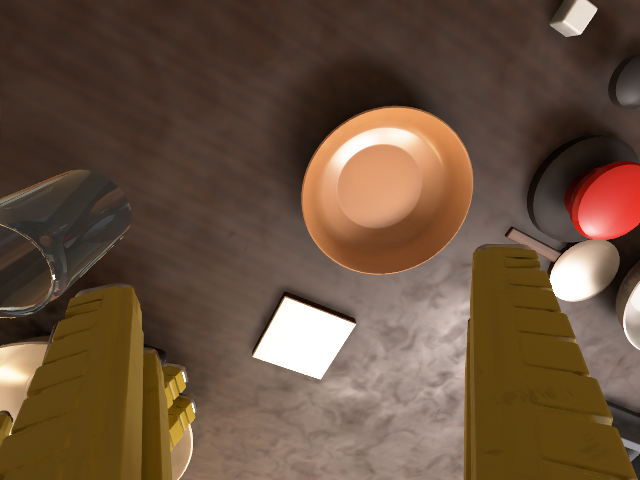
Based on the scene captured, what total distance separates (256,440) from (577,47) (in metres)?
0.560

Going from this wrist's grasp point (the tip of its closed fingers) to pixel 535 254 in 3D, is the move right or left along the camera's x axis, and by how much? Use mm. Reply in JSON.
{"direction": "right", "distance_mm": 75}

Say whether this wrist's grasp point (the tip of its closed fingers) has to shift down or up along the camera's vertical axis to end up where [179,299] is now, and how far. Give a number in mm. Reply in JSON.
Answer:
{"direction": "down", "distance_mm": 36}

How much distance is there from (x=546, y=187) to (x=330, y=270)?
0.753 feet

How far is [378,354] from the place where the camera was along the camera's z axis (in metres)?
0.445

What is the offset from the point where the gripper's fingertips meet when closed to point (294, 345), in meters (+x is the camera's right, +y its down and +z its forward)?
(-0.025, 0.092, 0.273)

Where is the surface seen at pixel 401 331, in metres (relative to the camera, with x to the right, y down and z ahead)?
(0.096, 0.108, 0.434)

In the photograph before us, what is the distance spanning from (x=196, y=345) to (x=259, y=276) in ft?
0.379

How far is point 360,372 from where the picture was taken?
0.454 m

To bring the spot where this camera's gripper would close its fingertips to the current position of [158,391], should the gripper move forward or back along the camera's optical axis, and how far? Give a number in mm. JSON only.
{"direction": "back", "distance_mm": 19}

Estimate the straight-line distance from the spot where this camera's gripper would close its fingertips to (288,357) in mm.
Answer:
301

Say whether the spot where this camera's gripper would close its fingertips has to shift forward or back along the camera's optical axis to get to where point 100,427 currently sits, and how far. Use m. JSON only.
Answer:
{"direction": "back", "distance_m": 0.069}

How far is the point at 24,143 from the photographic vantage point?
31.9 cm

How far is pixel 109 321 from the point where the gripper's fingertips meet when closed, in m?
0.068

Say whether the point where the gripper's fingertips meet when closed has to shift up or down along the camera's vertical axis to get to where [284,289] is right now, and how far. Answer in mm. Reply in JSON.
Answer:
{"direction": "down", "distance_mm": 26}

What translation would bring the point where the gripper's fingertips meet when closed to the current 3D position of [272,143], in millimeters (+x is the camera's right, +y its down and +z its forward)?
(-39, -116, 192)

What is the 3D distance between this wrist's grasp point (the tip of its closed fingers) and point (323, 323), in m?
0.272

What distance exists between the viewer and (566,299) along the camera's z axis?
0.427 meters

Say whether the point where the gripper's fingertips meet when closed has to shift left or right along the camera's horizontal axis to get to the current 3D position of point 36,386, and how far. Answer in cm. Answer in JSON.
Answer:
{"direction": "left", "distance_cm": 6.3}

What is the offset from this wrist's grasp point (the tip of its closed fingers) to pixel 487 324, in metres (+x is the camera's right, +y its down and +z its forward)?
(0.047, -0.006, -0.051)
